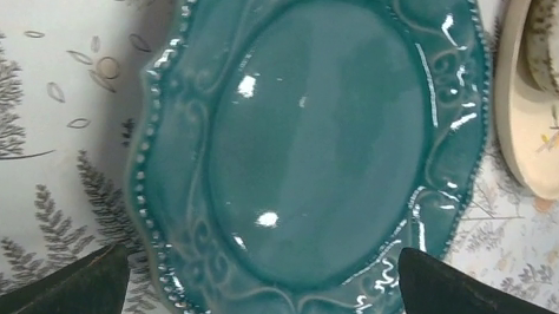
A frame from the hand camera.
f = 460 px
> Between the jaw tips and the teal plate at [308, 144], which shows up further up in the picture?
The teal plate at [308, 144] is further up in the picture.
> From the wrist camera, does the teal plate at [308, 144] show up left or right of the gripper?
For the teal plate at [308, 144], it's right.
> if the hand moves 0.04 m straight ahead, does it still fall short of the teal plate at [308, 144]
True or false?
true
